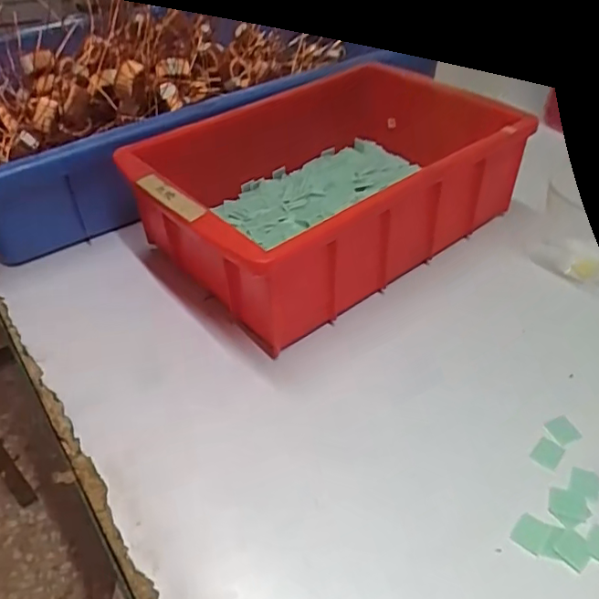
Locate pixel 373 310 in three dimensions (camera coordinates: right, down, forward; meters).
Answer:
(0.038, 0.006, 0.294)

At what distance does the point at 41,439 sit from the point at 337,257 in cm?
107.4

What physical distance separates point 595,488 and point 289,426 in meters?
0.123

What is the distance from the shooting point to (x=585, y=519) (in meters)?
0.202

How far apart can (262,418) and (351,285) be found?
0.076 meters

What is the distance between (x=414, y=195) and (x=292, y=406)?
114 mm

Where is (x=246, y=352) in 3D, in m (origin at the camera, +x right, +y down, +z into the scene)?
(-0.025, 0.026, 0.270)

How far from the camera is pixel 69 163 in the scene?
29.3 cm

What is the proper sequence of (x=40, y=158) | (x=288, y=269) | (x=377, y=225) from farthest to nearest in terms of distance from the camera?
(x=40, y=158) > (x=377, y=225) > (x=288, y=269)

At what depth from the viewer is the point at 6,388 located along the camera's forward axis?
1.207 meters

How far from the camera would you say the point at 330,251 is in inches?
9.43

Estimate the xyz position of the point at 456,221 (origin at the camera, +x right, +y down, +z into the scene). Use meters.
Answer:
(0.086, -0.043, 0.311)

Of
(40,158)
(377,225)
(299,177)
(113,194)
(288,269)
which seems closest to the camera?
(288,269)

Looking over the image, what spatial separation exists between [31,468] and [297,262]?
1047 mm

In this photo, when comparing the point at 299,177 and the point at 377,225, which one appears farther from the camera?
the point at 299,177

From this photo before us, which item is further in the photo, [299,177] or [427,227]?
[299,177]

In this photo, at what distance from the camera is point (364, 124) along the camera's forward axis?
400mm

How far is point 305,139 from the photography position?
0.366 m

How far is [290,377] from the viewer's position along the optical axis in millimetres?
263

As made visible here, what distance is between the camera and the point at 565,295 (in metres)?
0.295

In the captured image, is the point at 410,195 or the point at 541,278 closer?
the point at 410,195

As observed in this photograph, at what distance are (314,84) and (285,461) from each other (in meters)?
0.228

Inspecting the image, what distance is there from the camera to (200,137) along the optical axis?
0.311 m
